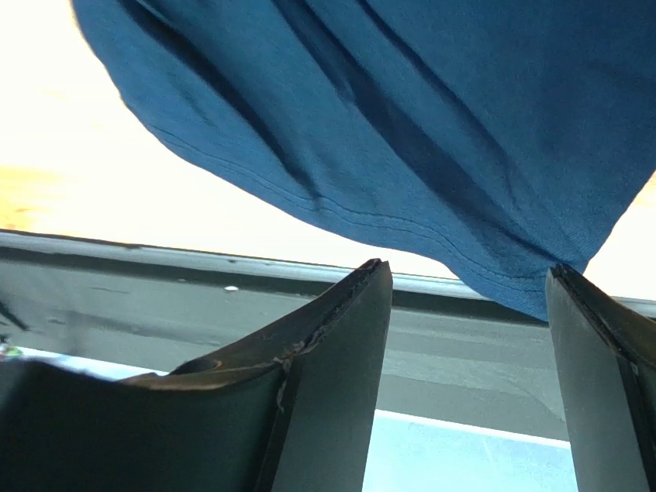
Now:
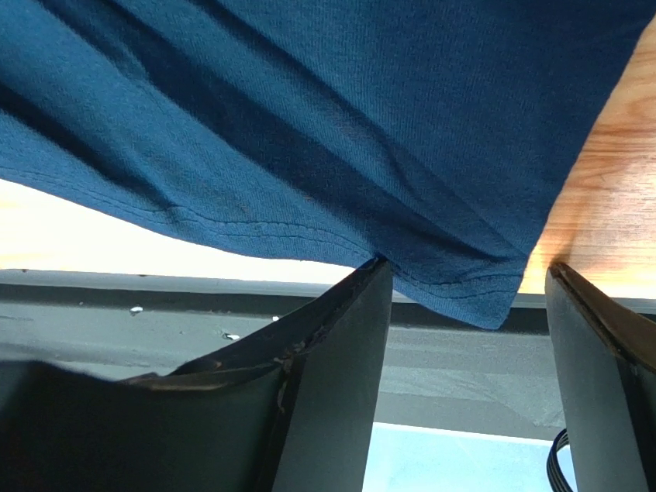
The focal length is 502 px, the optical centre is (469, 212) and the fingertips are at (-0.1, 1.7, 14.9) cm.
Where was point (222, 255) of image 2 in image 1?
[340, 241]
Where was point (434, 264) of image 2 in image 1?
[517, 260]
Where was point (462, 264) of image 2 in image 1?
[538, 263]
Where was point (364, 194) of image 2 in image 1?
[477, 201]
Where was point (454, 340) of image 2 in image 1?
[507, 333]
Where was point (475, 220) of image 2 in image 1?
[556, 228]
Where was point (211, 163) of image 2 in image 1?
[367, 165]
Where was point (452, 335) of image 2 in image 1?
[506, 328]
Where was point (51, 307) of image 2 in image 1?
[153, 282]
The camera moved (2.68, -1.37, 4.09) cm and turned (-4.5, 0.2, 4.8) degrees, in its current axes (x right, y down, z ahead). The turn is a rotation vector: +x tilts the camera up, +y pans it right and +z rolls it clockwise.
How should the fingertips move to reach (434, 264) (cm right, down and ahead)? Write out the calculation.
Same point in image 1: (517, 260)
Lens distortion: small
With the camera's turn undone = (517, 260) rotated by (4.5, -0.2, -4.8) degrees = (517, 216)
Parallax in x = 517 - 434 = 83 px
Pixels from centre = 517 - 469 = 48 px
Depth = (focal length × move right - pixels from centre × move ahead) / parallax = (502 × 2.68 - 48 × 4.09) / 83 = (1345.36 - 196.32) / 83 = 1149.04 / 83 = 13.8 cm
Right of the camera = (x - centre x) × depth / focal length = (434 - 469) × 13.8 / 502 = -1.0 cm
Down from the camera = (y - centre y) × depth / focal length = (264 - 212) × 13.8 / 502 = 1.4 cm
Offset = (right, down, depth) - fingertips = (-1.0, 1.4, 13.8) - (-0.1, 1.7, 14.9) = (-0.9, -0.3, -1.1) cm
Between the fingers? maybe
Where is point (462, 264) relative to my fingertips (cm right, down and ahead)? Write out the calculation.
Same point in image 1: (538, 263)
Lens distortion: small
With the camera's turn undone = (538, 263) rotated by (4.5, -0.2, -4.8) degrees = (538, 218)
Parallax in x = 538 - 462 = 76 px
Pixels from centre = 538 - 469 = 69 px
Depth = (focal length × move right - pixels from centre × move ahead) / parallax = (502 × 2.68 - 69 × 4.09) / 76 = (1345.36 - 282.21) / 76 = 1063.15 / 76 = 14.0 cm
Right of the camera = (x - centre x) × depth / focal length = (462 - 469) × 14.0 / 502 = -0.2 cm
Down from the camera = (y - centre y) × depth / focal length = (264 - 212) × 14.0 / 502 = 1.5 cm
Offset = (right, down, depth) - fingertips = (-0.2, 1.5, 14.0) - (-0.1, 1.7, 14.9) = (-0.1, -0.2, -0.9) cm
Between the fingers? yes
